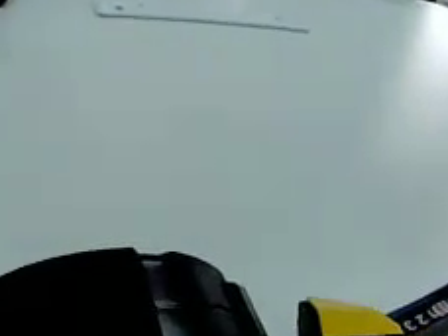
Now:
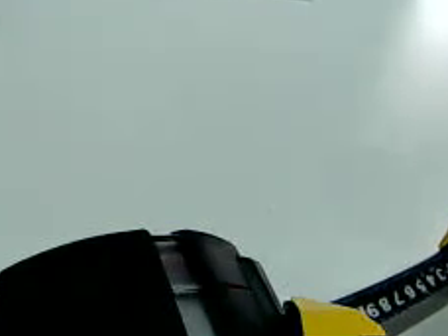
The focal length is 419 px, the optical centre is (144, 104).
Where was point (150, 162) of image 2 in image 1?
[150, 195]
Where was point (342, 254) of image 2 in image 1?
[347, 285]
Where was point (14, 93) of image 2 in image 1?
[14, 125]
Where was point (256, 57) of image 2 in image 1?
[258, 90]
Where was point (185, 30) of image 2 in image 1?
[187, 64]
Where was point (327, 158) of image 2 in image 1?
[330, 189]
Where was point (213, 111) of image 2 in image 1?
[214, 143]
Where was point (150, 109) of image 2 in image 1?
[150, 142]
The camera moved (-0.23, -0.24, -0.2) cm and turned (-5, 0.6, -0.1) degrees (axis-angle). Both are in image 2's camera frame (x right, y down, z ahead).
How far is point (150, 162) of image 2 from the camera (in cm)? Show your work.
Match in image 1: (150, 195)
Lens distortion: small
With the camera's turn undone = (150, 195) rotated by (5, -0.6, 0.1) degrees = (145, 157)
Disparity in x = 145 - 150 = -5 px, too small to triangulate
Depth by eye ≈ 23.1 cm
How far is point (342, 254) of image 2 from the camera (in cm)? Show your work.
Match in image 1: (347, 285)
Lens distortion: too large to triangulate
Depth by eye ≈ 19.2 cm
